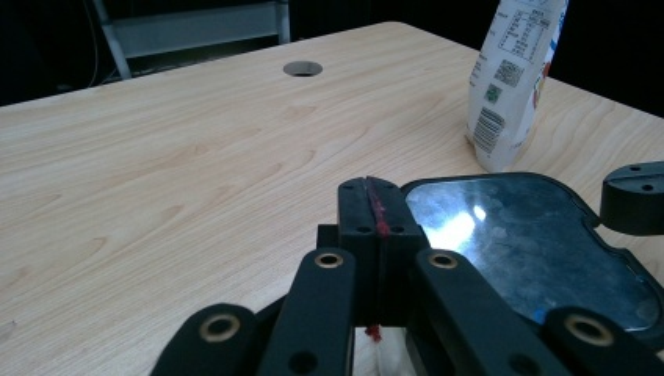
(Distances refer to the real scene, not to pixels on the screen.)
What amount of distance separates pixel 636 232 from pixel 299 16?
5.684 ft

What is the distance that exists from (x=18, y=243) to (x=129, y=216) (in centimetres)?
6.4

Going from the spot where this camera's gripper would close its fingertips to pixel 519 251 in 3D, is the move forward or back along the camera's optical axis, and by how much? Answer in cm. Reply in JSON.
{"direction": "back", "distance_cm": 1.9}

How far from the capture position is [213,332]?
56 mm

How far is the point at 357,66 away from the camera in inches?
17.17

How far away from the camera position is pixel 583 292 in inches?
3.33

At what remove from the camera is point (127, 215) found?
9.28 inches

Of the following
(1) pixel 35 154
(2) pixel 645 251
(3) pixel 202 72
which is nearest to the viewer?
(2) pixel 645 251

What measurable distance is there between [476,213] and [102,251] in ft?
0.72

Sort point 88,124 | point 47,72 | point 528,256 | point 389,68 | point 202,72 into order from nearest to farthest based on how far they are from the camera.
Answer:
1. point 528,256
2. point 88,124
3. point 202,72
4. point 389,68
5. point 47,72

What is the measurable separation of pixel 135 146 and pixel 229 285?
17.4 centimetres

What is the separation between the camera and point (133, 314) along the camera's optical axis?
7.21 inches

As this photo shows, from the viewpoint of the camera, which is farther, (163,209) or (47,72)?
(47,72)

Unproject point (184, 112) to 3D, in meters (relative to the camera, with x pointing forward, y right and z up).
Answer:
(0.339, -0.149, 0.077)

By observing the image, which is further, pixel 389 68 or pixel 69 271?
pixel 389 68

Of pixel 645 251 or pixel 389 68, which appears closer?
pixel 645 251

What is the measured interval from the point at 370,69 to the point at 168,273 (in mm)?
336

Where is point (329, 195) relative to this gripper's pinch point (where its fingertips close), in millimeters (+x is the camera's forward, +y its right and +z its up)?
(144, -12, 2)

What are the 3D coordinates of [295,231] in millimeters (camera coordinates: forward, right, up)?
(231, -25, -29)

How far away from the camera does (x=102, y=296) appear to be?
0.624 ft

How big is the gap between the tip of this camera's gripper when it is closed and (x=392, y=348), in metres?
0.10

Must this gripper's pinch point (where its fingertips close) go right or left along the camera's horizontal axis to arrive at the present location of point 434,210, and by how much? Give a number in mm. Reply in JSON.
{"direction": "right", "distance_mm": 23}

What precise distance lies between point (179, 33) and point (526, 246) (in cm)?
161.8

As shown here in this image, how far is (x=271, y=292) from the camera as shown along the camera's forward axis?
7.71 inches

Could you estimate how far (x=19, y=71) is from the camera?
1.11m

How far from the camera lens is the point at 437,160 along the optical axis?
295 millimetres

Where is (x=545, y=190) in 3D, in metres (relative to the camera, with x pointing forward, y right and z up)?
(0.117, 0.074, -0.001)
